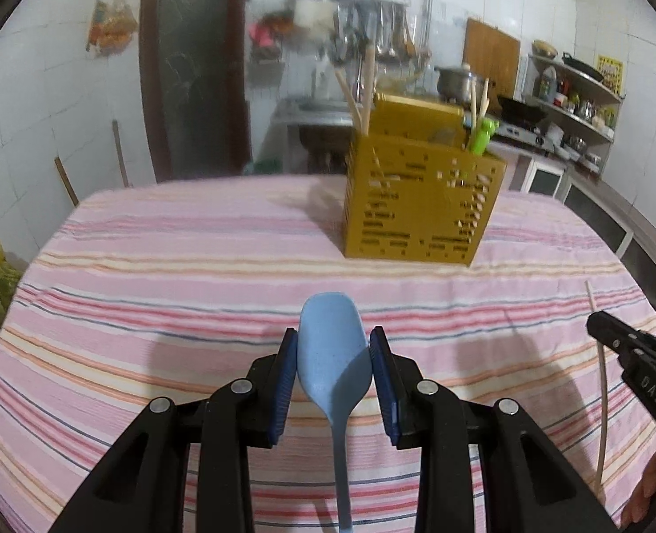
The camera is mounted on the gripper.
Measured from the camera, point (516,215) is 38 centimetres away.
Measured from the camera, point (98,294) is 21 centimetres away.
Depth comparison of point (153,280) and point (145,364): the farther is point (153,280).
Point (158,339) is at a depth of 19 centimetres.
Comparing point (219,319) with point (300,289), the object at greater depth is point (300,289).
